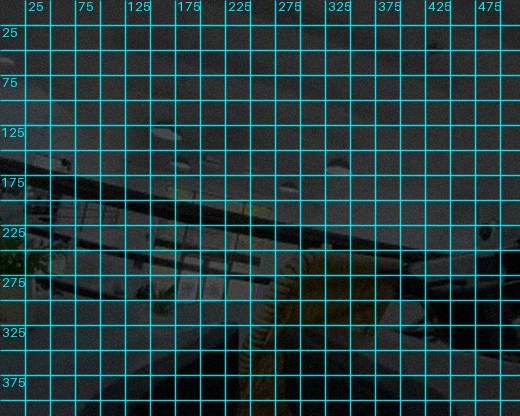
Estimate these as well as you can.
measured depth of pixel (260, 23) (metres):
3.38
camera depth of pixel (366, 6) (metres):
2.76
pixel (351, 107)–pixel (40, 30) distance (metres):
4.78
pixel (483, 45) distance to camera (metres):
2.61
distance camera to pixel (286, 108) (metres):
5.21
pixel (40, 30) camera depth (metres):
2.39
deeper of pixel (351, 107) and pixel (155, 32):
pixel (351, 107)
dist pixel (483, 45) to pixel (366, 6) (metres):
1.56
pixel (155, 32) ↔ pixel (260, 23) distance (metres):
1.70
